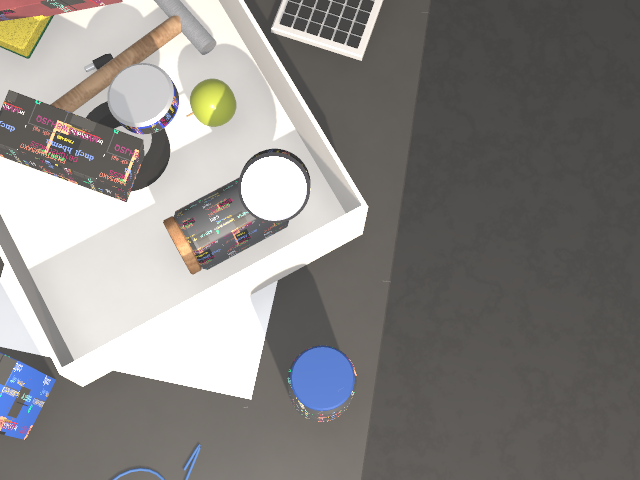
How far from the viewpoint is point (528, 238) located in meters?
2.199

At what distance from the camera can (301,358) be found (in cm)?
110.5

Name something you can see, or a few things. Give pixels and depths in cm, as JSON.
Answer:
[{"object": "can", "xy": [274, 186], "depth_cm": 115.4}, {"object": "box", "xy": [69, 146], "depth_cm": 114.0}]

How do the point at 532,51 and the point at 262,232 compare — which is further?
the point at 532,51

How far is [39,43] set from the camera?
4.387 feet

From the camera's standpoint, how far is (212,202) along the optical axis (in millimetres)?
1200

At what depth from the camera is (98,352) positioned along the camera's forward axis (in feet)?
3.648

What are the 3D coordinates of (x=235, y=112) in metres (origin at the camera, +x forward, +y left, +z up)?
(1.315, 0.112, 0.170)

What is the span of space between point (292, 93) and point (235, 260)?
0.737ft

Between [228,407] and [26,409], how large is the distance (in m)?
0.239

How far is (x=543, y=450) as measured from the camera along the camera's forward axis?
6.821 ft

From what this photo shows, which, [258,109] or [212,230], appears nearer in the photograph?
[212,230]

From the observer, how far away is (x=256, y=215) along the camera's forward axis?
116.3cm

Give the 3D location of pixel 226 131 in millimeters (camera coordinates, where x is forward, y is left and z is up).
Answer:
(1308, 124, 144)

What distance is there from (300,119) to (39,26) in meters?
0.381

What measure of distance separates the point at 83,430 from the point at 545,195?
1.335 meters

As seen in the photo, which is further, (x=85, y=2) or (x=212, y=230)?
(x=85, y=2)

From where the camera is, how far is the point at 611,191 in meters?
2.231
